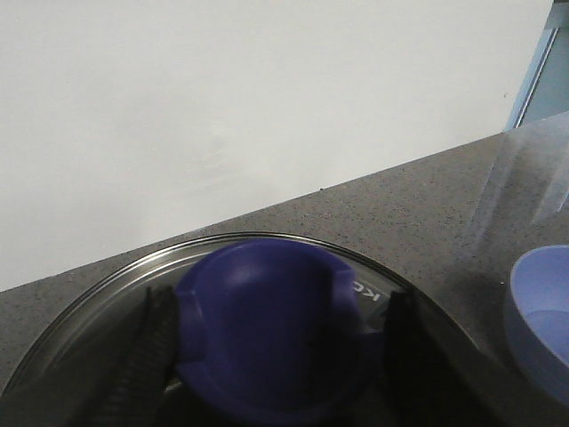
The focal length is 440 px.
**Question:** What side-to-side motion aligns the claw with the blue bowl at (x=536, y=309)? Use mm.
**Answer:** right: 204 mm

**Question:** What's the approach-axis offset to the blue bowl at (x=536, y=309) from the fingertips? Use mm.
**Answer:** 199 mm

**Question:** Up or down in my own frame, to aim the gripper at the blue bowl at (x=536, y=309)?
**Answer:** down

